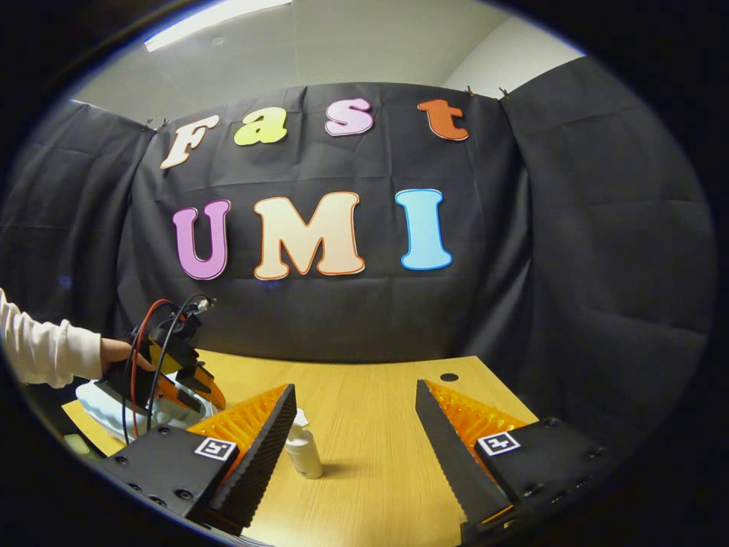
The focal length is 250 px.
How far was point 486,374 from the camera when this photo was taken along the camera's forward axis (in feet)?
2.038

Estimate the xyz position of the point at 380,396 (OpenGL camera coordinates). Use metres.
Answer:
(0.045, -0.374, -0.578)

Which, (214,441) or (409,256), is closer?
(214,441)

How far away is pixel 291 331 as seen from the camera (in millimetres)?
792

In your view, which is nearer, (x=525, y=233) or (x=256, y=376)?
(x=256, y=376)

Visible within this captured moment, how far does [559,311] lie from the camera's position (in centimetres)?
63.3

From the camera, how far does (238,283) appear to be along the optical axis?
2.572 feet

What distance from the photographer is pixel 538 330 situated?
2.357 ft

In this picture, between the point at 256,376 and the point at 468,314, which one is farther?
the point at 468,314

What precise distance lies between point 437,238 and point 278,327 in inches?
25.27

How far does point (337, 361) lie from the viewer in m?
0.798

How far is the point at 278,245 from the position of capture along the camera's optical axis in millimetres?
786

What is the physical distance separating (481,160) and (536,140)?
0.993ft

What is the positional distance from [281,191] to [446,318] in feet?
2.523

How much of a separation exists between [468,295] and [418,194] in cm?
42.4

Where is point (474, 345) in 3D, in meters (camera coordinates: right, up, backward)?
(0.399, -0.290, -0.780)

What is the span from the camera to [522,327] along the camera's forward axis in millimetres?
759

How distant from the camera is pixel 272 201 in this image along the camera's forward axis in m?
0.792

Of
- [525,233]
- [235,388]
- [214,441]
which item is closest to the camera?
[214,441]

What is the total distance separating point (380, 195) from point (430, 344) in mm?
604

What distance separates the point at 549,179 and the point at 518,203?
0.187m

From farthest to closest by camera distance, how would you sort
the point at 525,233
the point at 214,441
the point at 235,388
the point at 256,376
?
the point at 525,233 > the point at 256,376 > the point at 235,388 > the point at 214,441

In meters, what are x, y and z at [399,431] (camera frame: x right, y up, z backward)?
(0.081, -0.388, -0.418)
